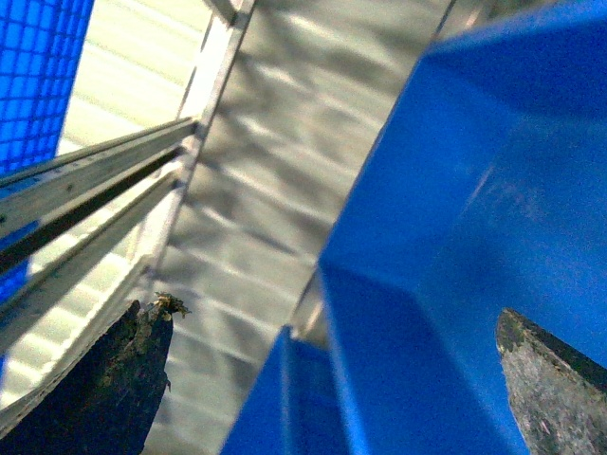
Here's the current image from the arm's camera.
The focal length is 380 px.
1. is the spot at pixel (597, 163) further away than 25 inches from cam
no
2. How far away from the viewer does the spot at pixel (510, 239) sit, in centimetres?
46.6 centimetres or so.
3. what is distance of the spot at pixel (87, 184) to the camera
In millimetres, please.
The depth is 447 millimetres.
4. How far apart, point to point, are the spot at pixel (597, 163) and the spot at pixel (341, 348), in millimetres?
Roughly 328 millimetres in a straight line.
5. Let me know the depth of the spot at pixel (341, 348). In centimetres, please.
I'd estimate 39.4 centimetres.
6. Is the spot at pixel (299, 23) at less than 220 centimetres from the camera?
yes
